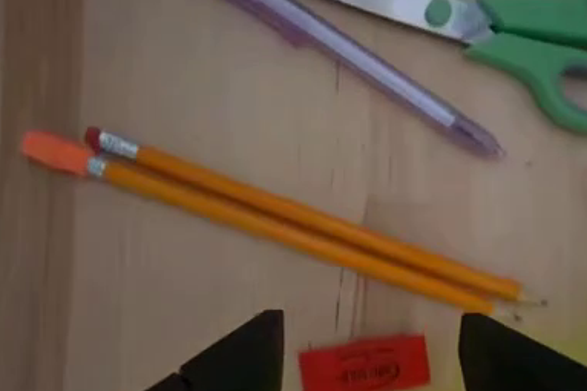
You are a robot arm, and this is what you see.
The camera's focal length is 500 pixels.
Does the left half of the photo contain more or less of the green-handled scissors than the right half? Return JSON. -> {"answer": "less"}
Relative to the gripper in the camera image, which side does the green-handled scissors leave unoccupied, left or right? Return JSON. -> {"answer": "left"}
